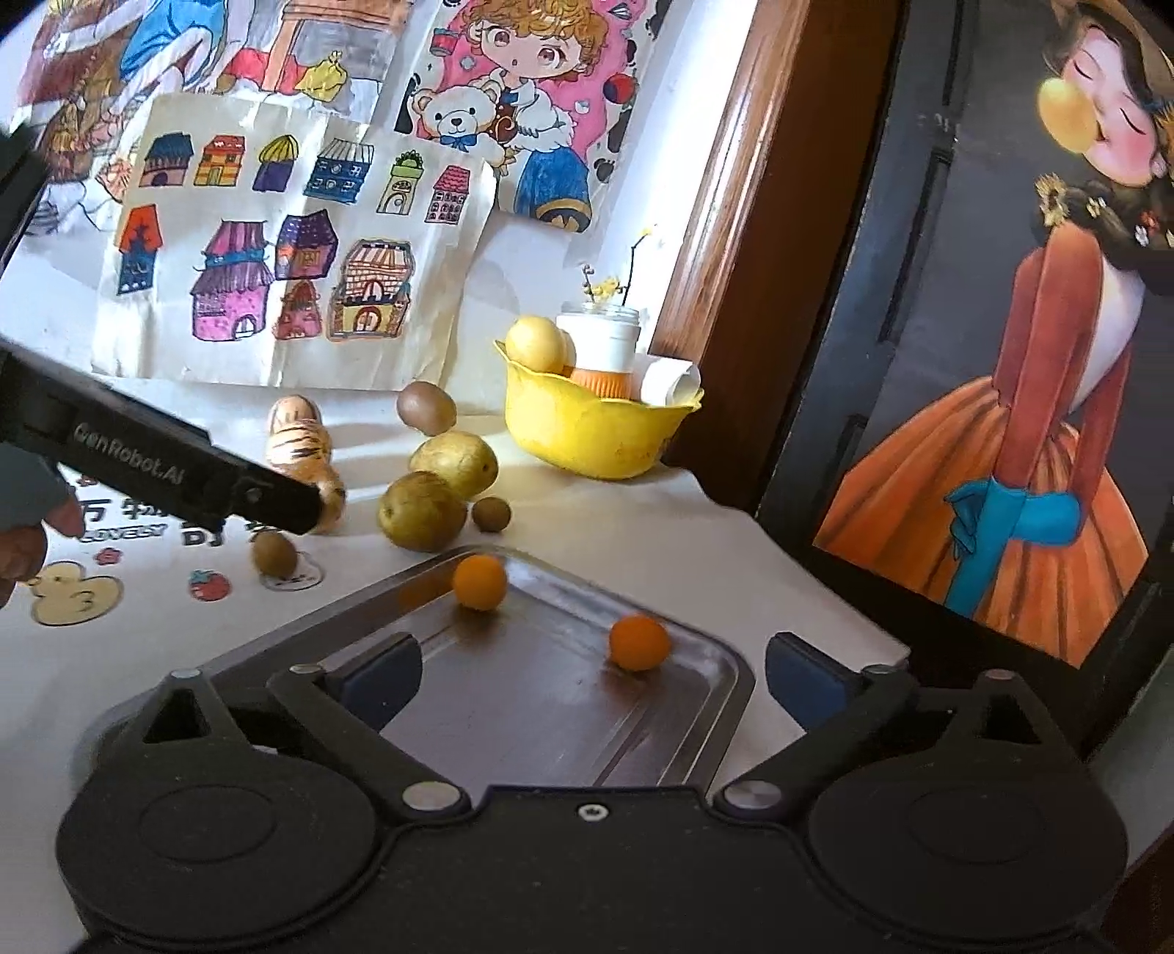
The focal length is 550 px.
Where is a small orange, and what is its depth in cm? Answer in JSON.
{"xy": [637, 641], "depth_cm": 28.6}
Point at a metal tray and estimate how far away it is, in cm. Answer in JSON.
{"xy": [519, 700], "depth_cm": 25.7}
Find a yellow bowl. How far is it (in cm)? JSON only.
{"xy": [605, 439], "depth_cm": 49.5}
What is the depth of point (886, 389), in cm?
67.9
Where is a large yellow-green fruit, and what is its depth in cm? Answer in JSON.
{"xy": [458, 459], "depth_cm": 40.7}
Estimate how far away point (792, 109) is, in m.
0.474
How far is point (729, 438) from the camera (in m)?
0.697
